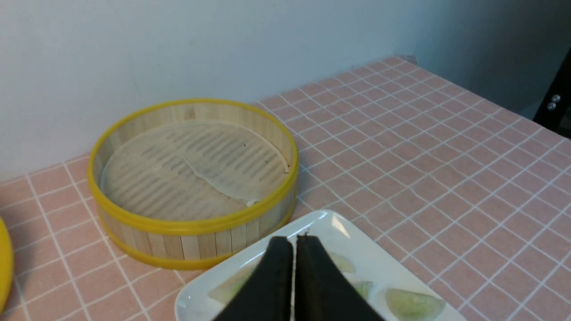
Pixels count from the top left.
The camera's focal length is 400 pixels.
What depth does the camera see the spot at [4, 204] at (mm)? ~501 mm
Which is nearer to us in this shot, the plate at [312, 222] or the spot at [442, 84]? The plate at [312, 222]
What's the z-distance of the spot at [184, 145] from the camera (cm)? ~58.5 cm
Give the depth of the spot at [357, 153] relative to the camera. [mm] ~675 mm
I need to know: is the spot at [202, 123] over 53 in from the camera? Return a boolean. False
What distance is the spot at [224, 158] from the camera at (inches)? ~22.4 in
